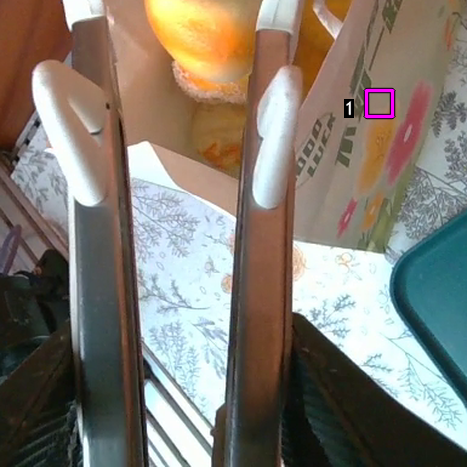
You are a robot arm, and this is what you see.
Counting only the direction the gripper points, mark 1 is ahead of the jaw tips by 152 mm.
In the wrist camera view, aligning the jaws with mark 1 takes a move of 98 mm to the right and 1 mm up.
